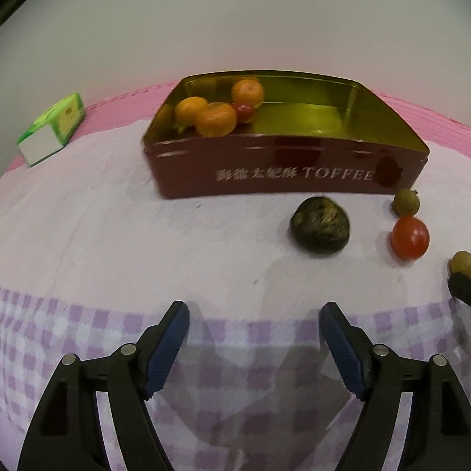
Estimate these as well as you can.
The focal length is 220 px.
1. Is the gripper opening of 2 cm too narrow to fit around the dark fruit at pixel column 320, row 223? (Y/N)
Y.
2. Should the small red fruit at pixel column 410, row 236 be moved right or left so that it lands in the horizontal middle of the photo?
left
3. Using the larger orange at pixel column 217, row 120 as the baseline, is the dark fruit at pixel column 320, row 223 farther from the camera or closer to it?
closer
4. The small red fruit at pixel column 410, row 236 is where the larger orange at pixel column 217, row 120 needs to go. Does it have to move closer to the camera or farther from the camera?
closer
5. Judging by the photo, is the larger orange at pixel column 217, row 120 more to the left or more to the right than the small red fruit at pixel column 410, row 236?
left
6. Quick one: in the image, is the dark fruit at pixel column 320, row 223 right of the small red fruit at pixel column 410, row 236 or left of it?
left
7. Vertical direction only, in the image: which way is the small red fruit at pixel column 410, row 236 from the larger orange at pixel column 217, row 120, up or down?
down
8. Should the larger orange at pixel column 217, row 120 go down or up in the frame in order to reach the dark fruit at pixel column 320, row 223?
down
